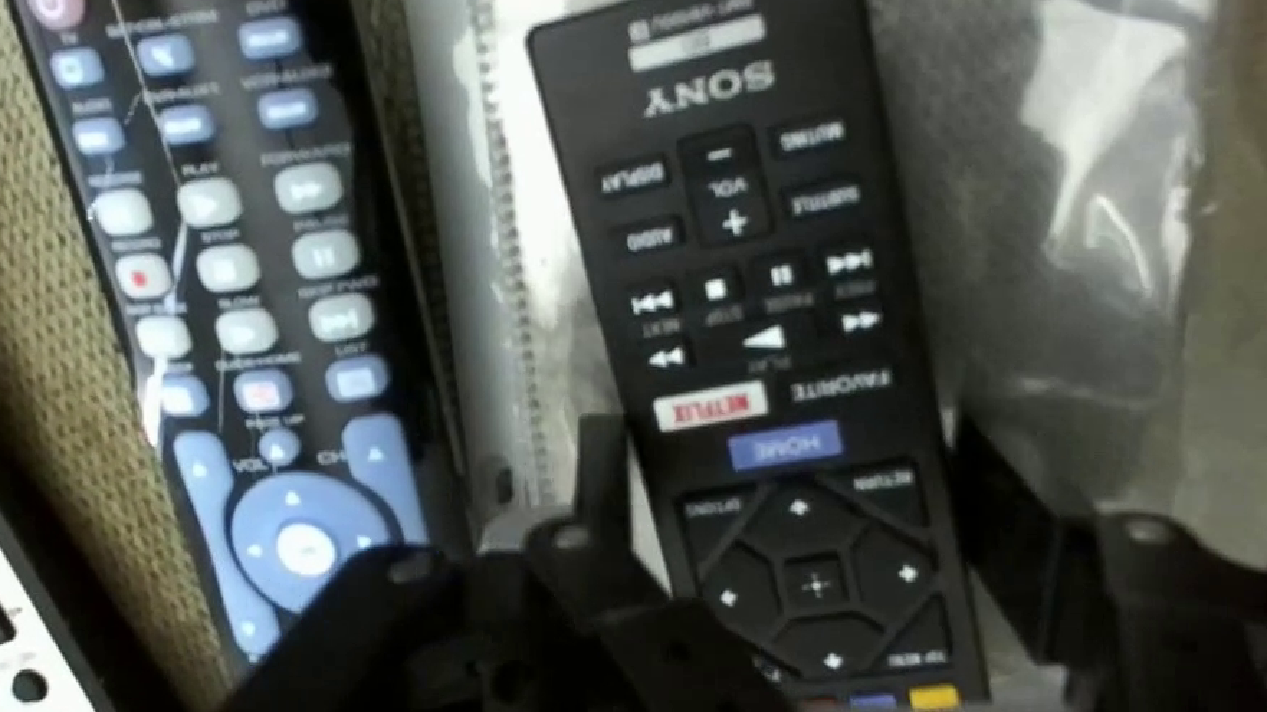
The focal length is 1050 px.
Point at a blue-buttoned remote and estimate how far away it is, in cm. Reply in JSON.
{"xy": [256, 233], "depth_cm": 14.8}
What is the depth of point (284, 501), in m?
0.161
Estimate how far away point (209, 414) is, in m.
0.160
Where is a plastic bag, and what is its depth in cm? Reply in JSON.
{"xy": [1047, 133], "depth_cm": 15.1}
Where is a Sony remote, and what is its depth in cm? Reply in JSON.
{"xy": [745, 248], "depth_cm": 14.8}
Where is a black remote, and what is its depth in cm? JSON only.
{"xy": [760, 320], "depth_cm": 15.0}
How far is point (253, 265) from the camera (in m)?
0.149
